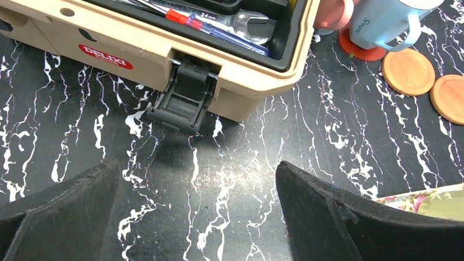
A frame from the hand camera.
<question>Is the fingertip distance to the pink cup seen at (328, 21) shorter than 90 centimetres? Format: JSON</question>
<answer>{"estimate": true}</answer>
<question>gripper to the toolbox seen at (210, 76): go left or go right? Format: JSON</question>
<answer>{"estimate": "right"}</answer>
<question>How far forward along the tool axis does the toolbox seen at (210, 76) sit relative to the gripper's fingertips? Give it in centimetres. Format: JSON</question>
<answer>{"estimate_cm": 12.2}</answer>
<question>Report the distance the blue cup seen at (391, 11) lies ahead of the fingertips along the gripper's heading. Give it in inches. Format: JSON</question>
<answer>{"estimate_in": 11.1}</answer>
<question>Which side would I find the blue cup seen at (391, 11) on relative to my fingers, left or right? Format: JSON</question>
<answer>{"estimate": "right"}</answer>
